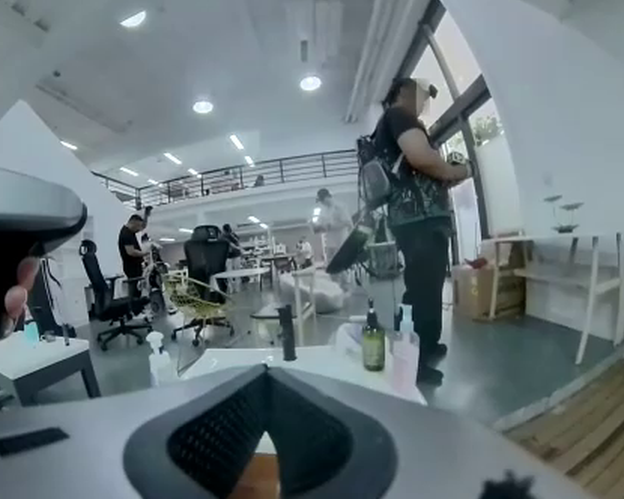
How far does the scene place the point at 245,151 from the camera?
658.2 centimetres

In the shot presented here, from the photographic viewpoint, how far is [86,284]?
2.47 meters

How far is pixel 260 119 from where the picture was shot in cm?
615.5

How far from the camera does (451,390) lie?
41.37 inches

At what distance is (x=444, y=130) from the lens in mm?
3311

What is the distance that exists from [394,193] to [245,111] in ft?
21.37

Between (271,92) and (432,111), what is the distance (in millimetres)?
4169

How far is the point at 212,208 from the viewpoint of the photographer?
20.300 feet

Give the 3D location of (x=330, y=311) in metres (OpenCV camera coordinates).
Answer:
(0.230, 0.757, 2.711)

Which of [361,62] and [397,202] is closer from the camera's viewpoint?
[397,202]

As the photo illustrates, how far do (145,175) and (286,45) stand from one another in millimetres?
6187

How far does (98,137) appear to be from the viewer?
4.85 m

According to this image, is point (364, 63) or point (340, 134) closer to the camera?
point (364, 63)

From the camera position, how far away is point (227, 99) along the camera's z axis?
5.38 m

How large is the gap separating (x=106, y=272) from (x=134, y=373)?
3.09 m

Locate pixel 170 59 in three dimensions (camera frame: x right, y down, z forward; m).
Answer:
(-2.929, -4.306, 3.520)

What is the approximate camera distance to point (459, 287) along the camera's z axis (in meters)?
2.13

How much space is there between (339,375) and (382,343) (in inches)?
5.39

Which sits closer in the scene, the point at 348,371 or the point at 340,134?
the point at 348,371

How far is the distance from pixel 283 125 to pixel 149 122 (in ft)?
13.66

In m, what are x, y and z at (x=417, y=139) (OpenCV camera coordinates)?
(0.492, -0.500, 0.961)

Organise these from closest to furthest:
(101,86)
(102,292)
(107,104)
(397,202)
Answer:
(397,202)
(102,292)
(101,86)
(107,104)

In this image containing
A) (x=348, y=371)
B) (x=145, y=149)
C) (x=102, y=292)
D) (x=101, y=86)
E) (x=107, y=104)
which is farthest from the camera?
(x=145, y=149)
